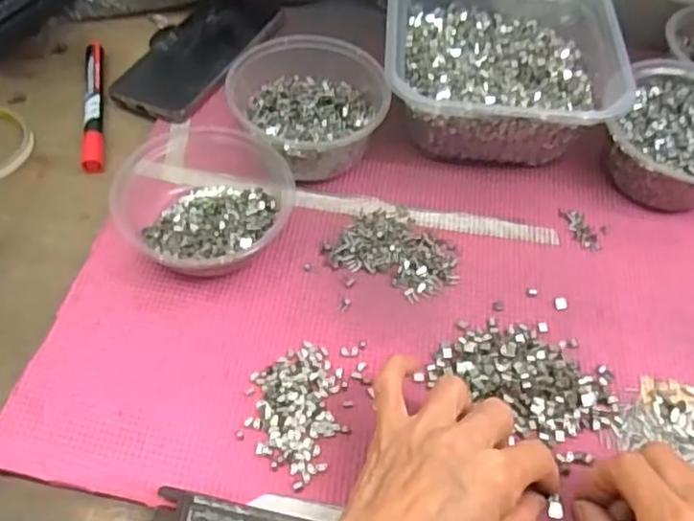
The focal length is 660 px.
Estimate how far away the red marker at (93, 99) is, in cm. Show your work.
Edge pixels: (93, 41), (93, 173)
Real size across the line of sight ≈ 10.8 cm
Size in pixels = 173 - 41 = 132 px
Distance from the camera = focal length · real size / size in pixels = 660 · 10.8 / 132 = 54.0 cm
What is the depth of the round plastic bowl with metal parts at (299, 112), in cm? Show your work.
Edge pixels: (226, 99), (391, 99)
Real size across the line of sight ≈ 12.4 cm
Size in pixels = 391 - 226 = 165 px
Distance from the camera = focal length · real size / size in pixels = 660 · 12.4 / 165 = 49.6 cm
